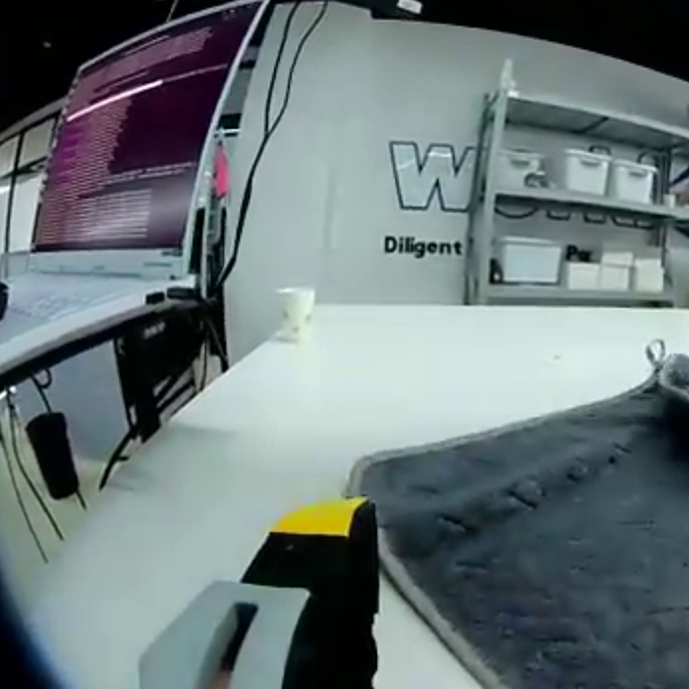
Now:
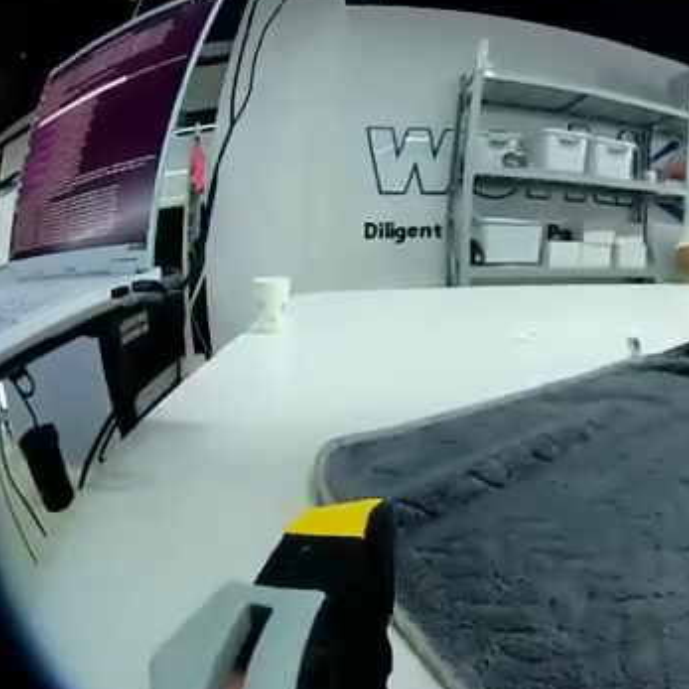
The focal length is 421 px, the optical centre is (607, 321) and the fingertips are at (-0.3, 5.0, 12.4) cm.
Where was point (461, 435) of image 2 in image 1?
[496, 455]
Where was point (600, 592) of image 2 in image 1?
[634, 605]
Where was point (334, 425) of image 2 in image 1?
[366, 440]
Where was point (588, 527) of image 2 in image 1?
[621, 545]
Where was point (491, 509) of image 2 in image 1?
[527, 527]
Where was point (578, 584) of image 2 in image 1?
[613, 598]
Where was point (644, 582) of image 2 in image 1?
[674, 596]
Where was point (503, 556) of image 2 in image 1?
[541, 572]
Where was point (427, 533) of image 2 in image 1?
[467, 548]
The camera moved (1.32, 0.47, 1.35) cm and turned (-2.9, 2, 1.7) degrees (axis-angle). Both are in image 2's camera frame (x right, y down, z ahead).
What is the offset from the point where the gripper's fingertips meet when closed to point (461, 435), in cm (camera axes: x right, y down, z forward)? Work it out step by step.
Match in image 1: (496, 455)
Lens distortion: too large to triangulate
Depth by eye ≈ 27.6 cm
Right of the camera ≈ -10.3 cm
Down from the camera ≈ 8.1 cm
From the fingertips = (right, down, depth) − fingertips = (-10.3, 8.1, 27.6) − (-0.3, 5.0, 12.4) = (-10.0, 3.1, 15.2) cm
Between the fingers? no
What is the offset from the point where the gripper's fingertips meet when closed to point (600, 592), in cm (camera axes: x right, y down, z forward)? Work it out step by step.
Match in image 1: (634, 605)
Lens distortion: too large to triangulate
Depth by eye ≈ 14.9 cm
Right of the camera ≈ -0.3 cm
Down from the camera ≈ 11.3 cm
From the fingertips = (right, down, depth) − fingertips = (-0.3, 11.3, 14.9) − (-0.3, 5.0, 12.4) = (0.0, 6.3, 2.5) cm
Between the fingers? no
